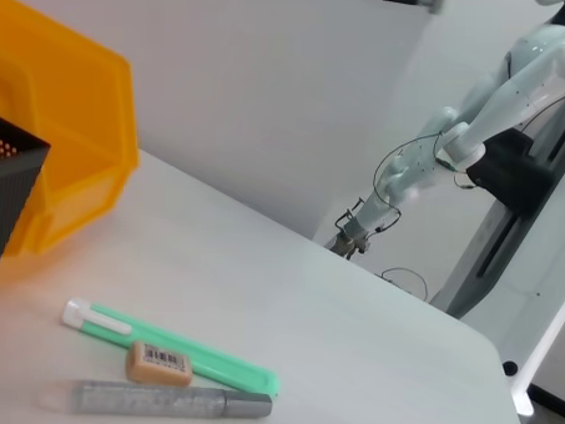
The additional distance from the camera to pixel <215, 21>, beyond pixel <72, 71>, is 25.7 centimeters.
Between pixel <122, 208> and pixel <455, 328>, the one more in the foreground is pixel <122, 208>.
The depth of pixel <95, 177> is 46.2 centimeters.
From the viewpoint of this photo, pixel <24, 262> is 46.0 centimeters away.
